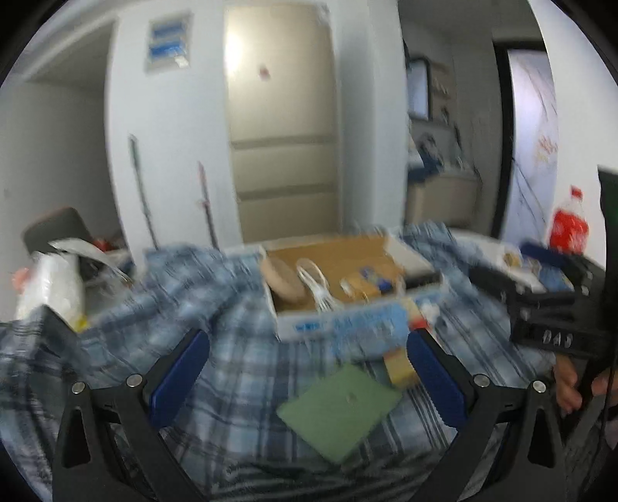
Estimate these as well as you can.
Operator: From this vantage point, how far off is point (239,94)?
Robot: 0.841 m
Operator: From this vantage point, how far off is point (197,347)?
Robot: 0.094 m
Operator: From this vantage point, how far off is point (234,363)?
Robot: 0.233 m
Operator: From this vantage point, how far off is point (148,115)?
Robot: 1.086 m
